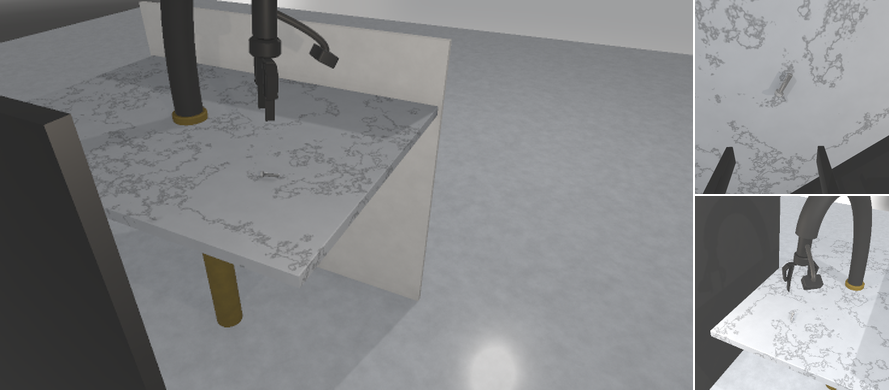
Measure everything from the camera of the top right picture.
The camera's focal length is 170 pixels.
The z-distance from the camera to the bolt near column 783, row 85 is 25.2 centimeters.
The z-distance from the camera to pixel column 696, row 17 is 20.4 centimeters.
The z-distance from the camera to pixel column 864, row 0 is 20.7 centimeters.
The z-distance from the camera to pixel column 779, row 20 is 21.3 centimeters.
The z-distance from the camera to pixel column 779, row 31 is 22.0 centimeters.
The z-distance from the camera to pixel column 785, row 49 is 23.2 centimeters.
